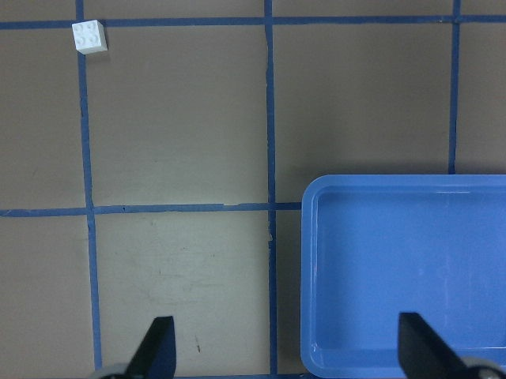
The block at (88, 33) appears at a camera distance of forty-four centimetres.
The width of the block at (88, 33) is four centimetres.
